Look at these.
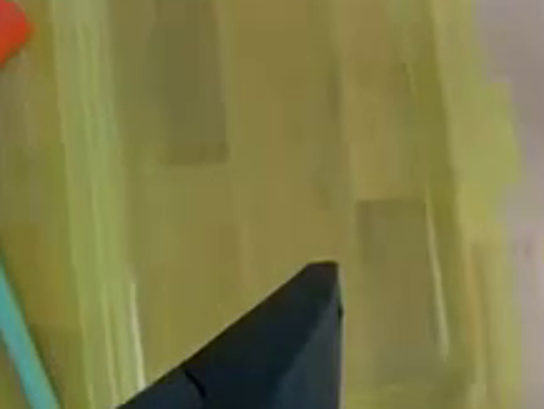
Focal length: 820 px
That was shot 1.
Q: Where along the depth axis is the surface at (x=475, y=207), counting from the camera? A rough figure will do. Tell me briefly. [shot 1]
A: Depth: 31 centimeters.
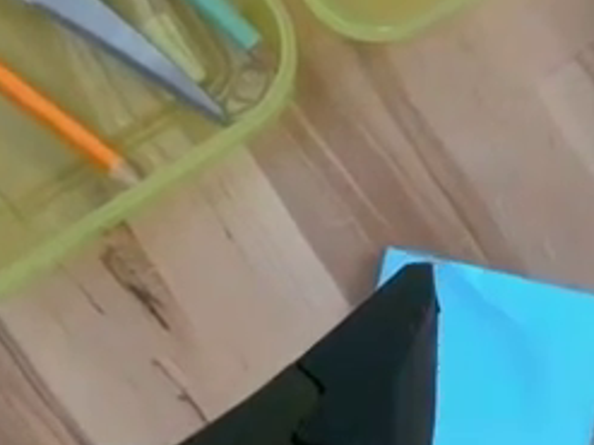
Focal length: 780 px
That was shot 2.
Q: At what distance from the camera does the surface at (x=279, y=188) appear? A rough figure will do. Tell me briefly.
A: Roughly 26 centimeters.
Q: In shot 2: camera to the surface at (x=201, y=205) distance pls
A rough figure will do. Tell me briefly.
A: 26 centimeters or so.
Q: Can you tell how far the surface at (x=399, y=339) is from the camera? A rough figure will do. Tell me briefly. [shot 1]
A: Close to 31 centimeters.
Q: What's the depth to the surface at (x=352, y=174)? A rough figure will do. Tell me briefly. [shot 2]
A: About 25 centimeters from the camera.
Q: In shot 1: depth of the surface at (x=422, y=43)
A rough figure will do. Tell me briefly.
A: The camera is 31 centimeters from the surface at (x=422, y=43).
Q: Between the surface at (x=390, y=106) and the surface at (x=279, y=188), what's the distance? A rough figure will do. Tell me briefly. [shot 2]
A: Roughly 4 centimeters in a straight line.
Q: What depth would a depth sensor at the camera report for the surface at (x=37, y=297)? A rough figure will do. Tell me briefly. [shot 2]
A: 27 centimeters, roughly.
